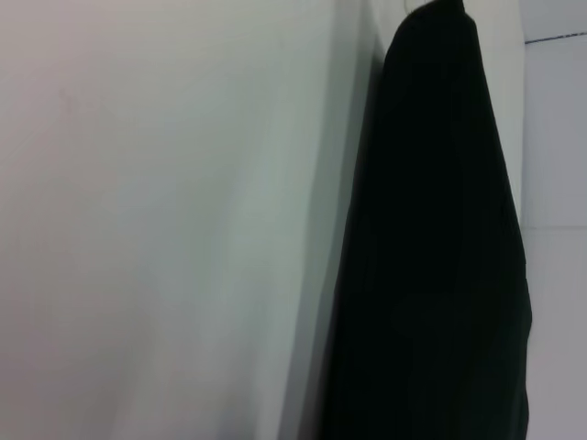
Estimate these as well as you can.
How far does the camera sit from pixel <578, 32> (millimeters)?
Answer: roughly 1028 mm
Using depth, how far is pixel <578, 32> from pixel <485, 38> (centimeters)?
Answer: roughly 50.2 cm
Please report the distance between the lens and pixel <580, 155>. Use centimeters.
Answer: roughly 91.9 cm
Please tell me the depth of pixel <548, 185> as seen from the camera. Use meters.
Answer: roughly 0.922 m
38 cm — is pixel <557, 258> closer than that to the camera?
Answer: no
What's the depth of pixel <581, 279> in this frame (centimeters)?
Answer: roughly 82.8 cm
